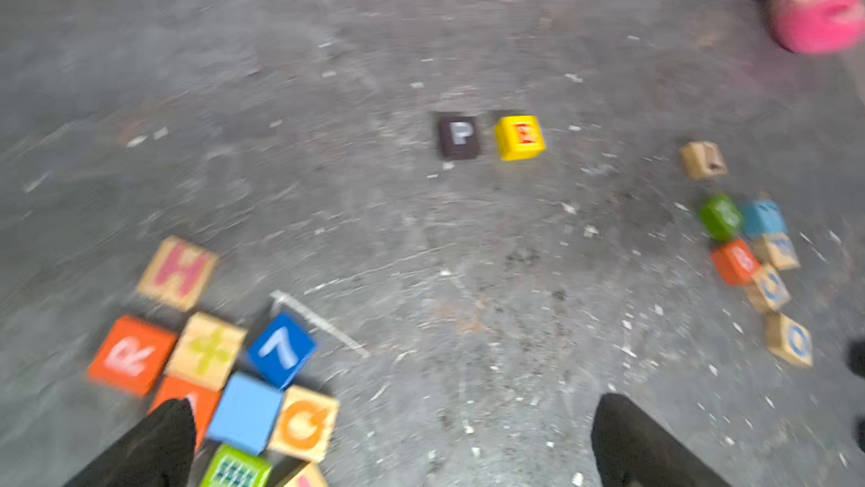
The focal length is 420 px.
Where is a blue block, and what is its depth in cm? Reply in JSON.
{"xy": [248, 406], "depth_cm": 22.4}
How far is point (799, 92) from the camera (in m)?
0.510
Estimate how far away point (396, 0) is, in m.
0.366
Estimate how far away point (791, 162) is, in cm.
46.1
